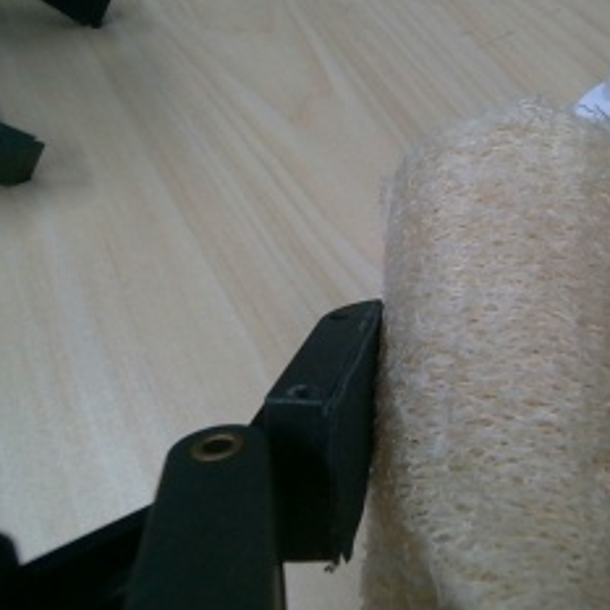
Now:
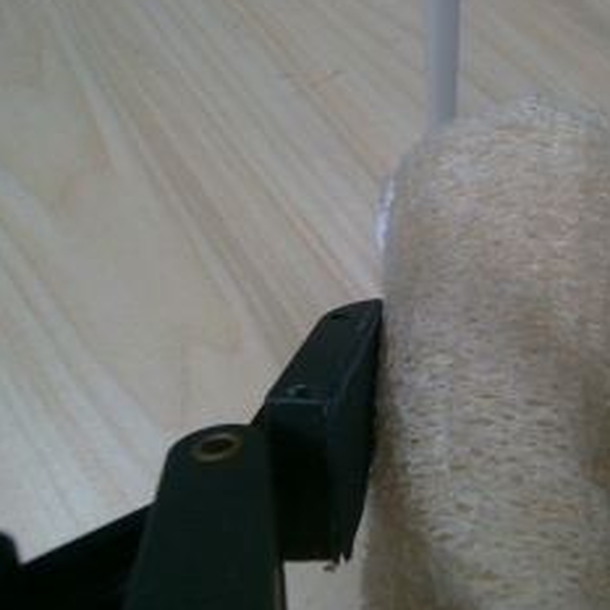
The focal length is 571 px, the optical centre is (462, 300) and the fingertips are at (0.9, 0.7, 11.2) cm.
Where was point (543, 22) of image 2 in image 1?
out of view
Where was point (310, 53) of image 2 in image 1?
[485, 17]
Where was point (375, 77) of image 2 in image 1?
[541, 38]
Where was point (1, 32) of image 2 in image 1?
out of view
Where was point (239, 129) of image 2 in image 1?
[434, 71]
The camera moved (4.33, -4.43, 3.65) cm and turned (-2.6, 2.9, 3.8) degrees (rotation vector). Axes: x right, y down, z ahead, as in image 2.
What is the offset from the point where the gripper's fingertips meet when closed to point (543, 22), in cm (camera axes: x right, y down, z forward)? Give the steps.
Match in image 1: out of view, so can't triangulate
Depth: about 21.0 cm
Right of the camera = (x - centre x) * depth / focal length = (543 - 462) * 21.0 / 571 = 3.0 cm
Down from the camera = (y - centre y) * depth / focal length = (22 - 300) * 21.0 / 571 = -10.2 cm
From the fingertips = (right, down, depth) - fingertips = (3.0, -10.2, 21.0) - (0.9, 0.7, 11.2) = (2.1, -10.9, 9.8) cm
Between the fingers? no
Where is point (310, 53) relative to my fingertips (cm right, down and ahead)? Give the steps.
Match in image 1: (485, 17)
Lens distortion: small
Without the rotation = (485, 17) rotated by (2.6, -2.9, -3.8) degrees = (436, -16)
Disparity in x = 436 - 310 = 126 px
Pixels from centre = 436 - 462 = -26 px
Depth = (focal length * move right - pixels from centre * move ahead) / disparity = (571 * 4.33 - (-26) * 3.65) / 126 = (2472.43 - (-94.9)) / 126 = 2567.33 / 126 = 20.4 cm
Right of the camera = (x - centre x) * depth / focal length = (310 - 462) * 20.4 / 571 = -5.4 cm
Down from the camera = (y - centre y) * depth / focal length = (53 - 300) * 20.4 / 571 = -8.8 cm
From the fingertips = (right, down, depth) - fingertips = (-5.4, -8.8, 20.4) - (0.9, 0.7, 11.2) = (-6.3, -9.5, 9.2) cm
Between the fingers? no
